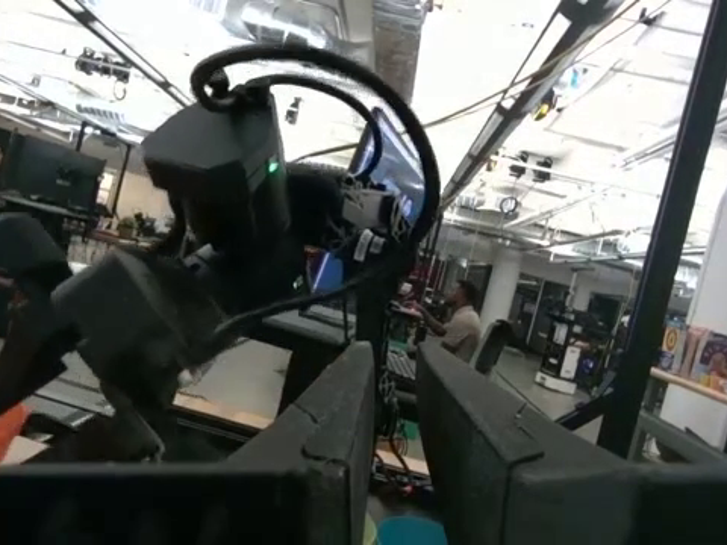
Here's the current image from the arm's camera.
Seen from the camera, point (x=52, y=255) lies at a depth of 25 centimetres.
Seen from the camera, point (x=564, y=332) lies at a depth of 485 centimetres.
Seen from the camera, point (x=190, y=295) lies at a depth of 25 centimetres.
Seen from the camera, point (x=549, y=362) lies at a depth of 484 centimetres.
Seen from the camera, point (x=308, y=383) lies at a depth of 119 centimetres.
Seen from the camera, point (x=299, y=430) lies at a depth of 7 centimetres.
